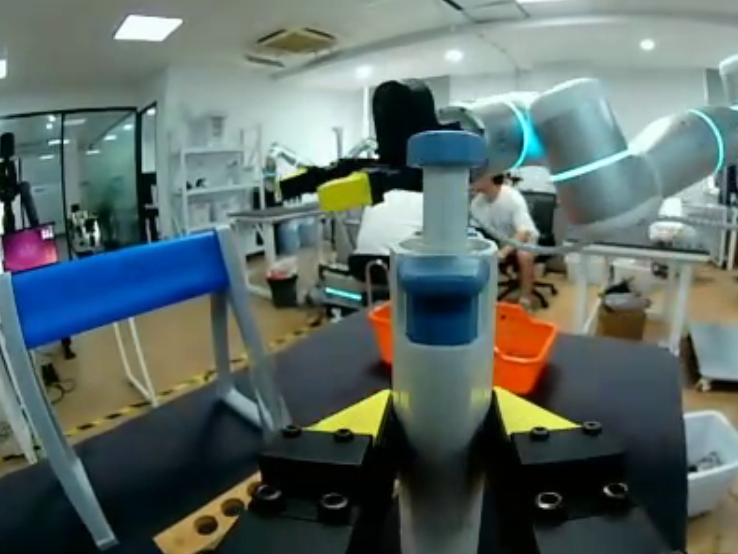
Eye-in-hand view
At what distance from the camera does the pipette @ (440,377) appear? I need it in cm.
8.5 centimeters
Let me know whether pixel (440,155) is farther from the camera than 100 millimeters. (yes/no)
no
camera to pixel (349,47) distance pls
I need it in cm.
423.9 centimeters
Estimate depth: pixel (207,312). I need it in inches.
125.2 inches
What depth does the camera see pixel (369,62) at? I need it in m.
4.610 meters
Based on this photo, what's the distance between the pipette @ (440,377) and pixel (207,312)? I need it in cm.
340.8 centimeters
